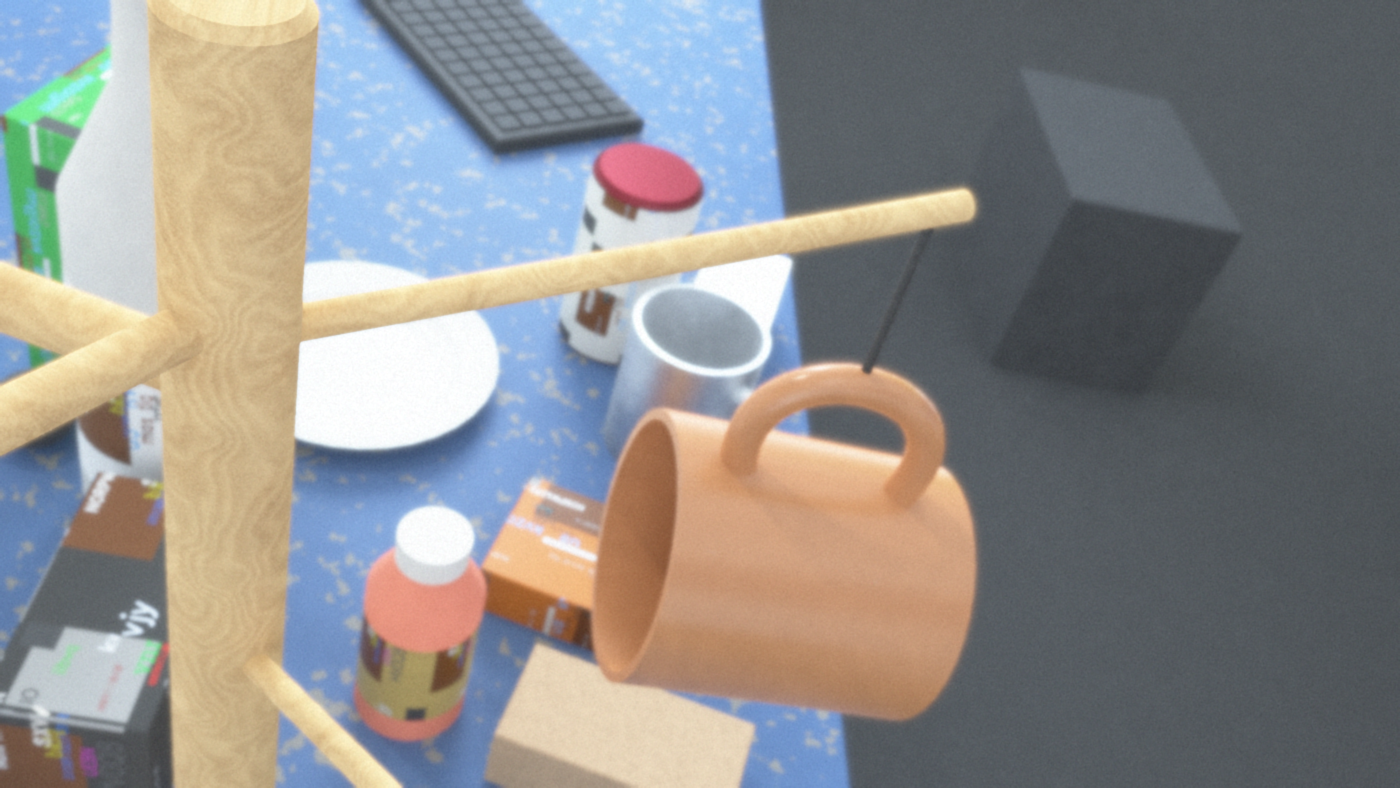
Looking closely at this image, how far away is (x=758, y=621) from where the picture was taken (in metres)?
0.325

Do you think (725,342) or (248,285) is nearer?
(248,285)

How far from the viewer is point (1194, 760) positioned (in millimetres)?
1730

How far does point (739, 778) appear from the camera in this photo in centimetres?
56.6

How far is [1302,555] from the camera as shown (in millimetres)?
2101

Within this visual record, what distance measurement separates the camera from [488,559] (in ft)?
2.066

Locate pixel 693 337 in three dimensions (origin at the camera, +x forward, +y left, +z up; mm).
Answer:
(758, 4, 33)

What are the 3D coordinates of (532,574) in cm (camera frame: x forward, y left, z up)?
(62.9, 8.0, -8.7)

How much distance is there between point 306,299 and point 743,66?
0.516m

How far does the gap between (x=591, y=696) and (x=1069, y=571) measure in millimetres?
1492

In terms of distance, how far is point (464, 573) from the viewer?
537 mm

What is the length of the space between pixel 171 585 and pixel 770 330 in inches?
24.80

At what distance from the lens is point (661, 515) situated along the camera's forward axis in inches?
15.28

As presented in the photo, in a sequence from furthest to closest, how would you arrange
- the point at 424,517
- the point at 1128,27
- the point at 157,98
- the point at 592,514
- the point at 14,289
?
the point at 1128,27
the point at 592,514
the point at 424,517
the point at 14,289
the point at 157,98

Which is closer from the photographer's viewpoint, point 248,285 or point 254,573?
point 248,285

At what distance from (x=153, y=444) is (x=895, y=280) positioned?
1.948 m

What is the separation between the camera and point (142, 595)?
0.515 metres
